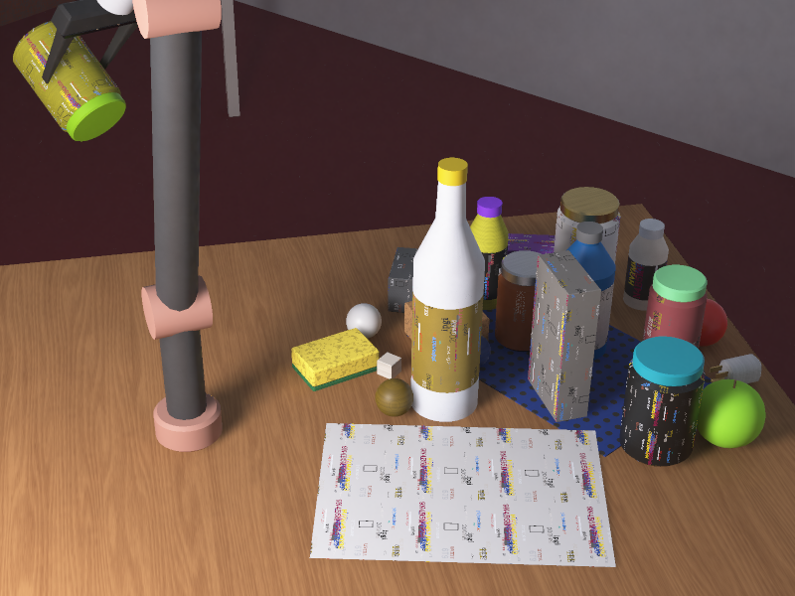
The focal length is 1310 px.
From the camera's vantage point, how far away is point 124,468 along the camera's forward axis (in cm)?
138.5

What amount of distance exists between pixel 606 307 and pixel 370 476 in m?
0.356

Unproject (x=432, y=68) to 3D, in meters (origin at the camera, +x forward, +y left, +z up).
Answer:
(4.547, -0.122, 0.799)

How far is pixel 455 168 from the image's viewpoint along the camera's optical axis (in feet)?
4.323

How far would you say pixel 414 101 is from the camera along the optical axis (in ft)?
14.142

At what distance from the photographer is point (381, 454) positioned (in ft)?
4.613

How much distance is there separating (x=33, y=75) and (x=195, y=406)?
540 millimetres

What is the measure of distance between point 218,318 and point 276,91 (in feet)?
9.309

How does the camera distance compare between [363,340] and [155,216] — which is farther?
[363,340]

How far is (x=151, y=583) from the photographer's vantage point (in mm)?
1246

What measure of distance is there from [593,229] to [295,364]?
0.377 meters

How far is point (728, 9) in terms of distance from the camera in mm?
3790

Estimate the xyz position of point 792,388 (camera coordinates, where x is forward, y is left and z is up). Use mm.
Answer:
(3011, -908, -209)

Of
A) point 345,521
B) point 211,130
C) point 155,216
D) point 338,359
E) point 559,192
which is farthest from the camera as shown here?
point 211,130

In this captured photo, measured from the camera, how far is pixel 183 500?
1345 millimetres

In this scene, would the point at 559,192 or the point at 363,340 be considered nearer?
the point at 363,340

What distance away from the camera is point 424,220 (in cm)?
365.1
